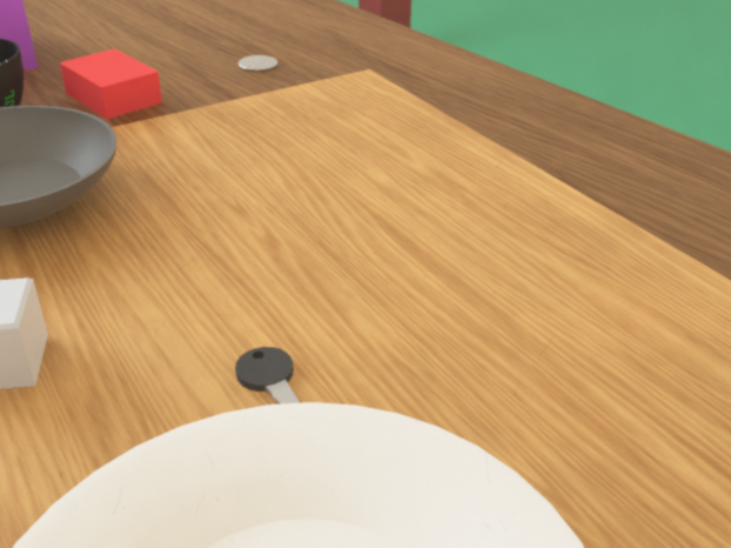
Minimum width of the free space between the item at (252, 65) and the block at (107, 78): 60 mm
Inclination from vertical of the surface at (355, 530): 88 deg
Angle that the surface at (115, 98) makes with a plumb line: 0 deg
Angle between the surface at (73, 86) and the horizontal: 90 deg
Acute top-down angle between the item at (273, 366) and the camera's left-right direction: 46 deg
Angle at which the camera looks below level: 35 deg
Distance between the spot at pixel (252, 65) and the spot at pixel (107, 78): 91 mm
